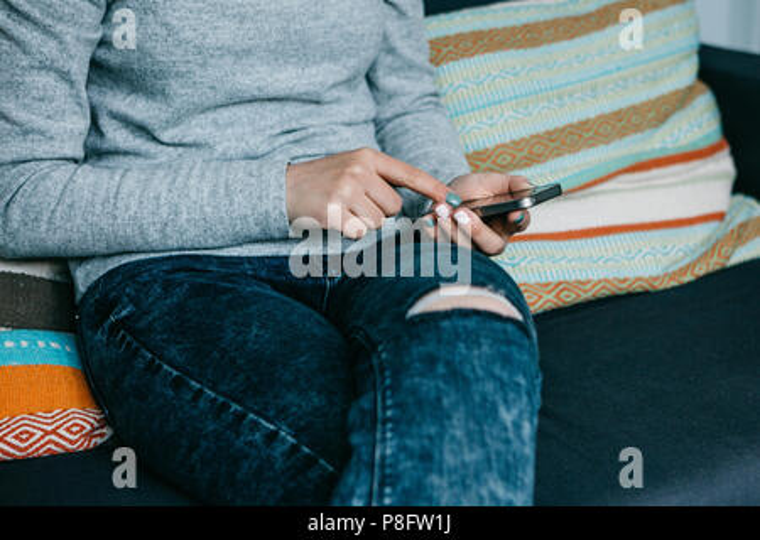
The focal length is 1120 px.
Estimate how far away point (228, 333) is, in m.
1.078
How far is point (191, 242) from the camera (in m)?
1.170
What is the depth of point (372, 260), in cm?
124.2
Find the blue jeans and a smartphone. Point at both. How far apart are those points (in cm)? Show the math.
Blue jeans: at (314, 382), depth ≈ 103.6 cm
Smartphone: at (512, 201), depth ≈ 118.0 cm
Offset across the image ≈ 26.7 cm
Depth offset = 118.0 − 103.6 = 14.4 cm
Distance = √(offset across the image² + depth offset²) = √(26.7² + 14.4²) = 30.3 cm
